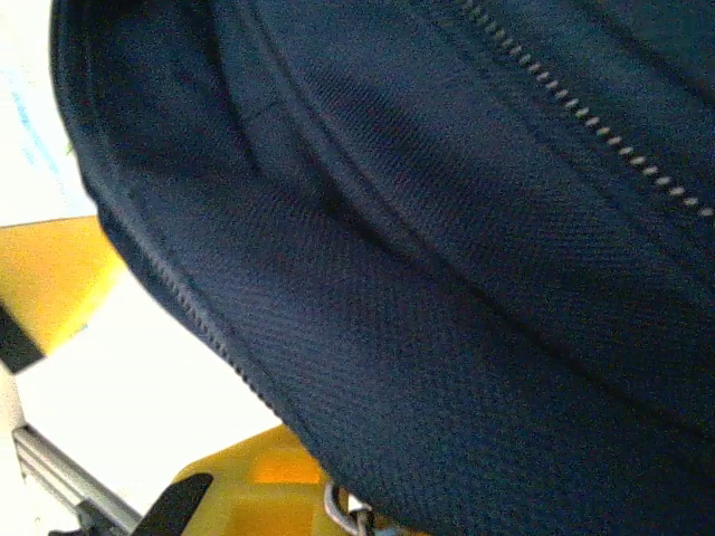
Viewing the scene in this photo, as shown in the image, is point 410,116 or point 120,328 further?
point 120,328

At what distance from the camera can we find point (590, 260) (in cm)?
10.6

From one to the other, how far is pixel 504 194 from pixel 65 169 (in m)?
0.37

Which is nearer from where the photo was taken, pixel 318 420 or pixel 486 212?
pixel 318 420

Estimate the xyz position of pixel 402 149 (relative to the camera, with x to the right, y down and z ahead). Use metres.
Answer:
(0.014, -0.035, 0.129)

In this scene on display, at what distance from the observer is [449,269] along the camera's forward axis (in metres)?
0.11

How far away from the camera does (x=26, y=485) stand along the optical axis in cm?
65.5

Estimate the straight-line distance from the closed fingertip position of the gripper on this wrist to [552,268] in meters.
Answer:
0.06

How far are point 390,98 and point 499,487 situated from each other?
0.366ft

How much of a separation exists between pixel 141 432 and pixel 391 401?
15.15 inches

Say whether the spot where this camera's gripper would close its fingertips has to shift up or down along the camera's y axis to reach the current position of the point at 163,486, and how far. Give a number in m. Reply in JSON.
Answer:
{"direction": "down", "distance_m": 0.159}

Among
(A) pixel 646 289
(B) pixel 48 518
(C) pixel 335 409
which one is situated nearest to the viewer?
(C) pixel 335 409

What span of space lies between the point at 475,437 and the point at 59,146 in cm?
40.5

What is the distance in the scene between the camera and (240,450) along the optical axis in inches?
2.75

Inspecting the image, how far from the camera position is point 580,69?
0.365ft

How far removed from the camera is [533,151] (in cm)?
11.3

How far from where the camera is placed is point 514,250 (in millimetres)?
113

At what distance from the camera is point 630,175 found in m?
0.10

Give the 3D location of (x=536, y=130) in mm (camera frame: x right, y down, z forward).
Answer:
(47, -35, 113)

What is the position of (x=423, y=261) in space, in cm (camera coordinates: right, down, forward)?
(1.9, -0.1, 11.8)

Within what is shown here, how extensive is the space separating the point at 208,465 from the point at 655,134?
0.12m

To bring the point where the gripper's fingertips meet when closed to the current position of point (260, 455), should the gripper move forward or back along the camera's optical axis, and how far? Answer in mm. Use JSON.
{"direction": "back", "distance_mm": 25}

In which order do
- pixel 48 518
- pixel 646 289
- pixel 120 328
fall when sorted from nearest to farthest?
pixel 646 289, pixel 120 328, pixel 48 518

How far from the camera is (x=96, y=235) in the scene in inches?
6.79

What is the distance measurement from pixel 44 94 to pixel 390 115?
0.35 m

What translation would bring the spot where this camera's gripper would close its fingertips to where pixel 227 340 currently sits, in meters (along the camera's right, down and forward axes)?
(-0.029, -0.018, 0.000)

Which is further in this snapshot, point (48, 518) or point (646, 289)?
point (48, 518)
